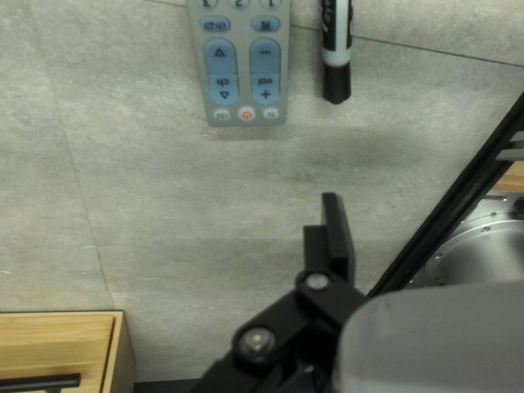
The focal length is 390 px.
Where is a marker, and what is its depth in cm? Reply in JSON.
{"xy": [337, 55], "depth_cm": 21.0}
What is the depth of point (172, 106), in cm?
24.2
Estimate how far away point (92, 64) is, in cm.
21.4
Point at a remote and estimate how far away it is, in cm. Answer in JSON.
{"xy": [242, 73], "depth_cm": 20.6}
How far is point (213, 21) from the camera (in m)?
0.182
